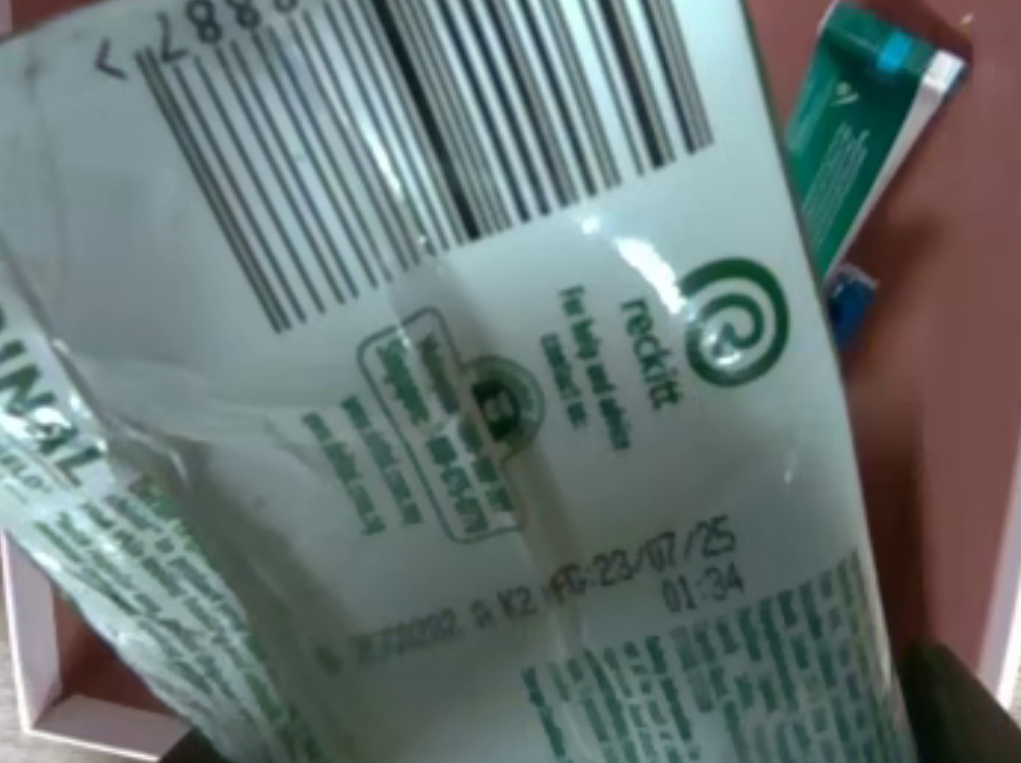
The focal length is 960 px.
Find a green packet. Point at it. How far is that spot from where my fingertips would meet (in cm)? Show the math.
Where the fingertips would meet: at (533, 713), depth ≈ 9.5 cm
Green packet: at (877, 87), depth ≈ 22.5 cm
Ahead = object depth − fingertip depth = 22.5 − 9.5 = 13.0 cm
Right of the fingertips ≈ 8.0 cm
Down from the fingertips ≈ -9.9 cm
Straight-line distance = √(ahead² + right² + down²) = √(13.0² + 8.0² + (-9.9)²) = 18.2 cm
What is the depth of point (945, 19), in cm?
22.2
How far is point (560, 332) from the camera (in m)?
0.06
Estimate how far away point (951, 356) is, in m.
0.24
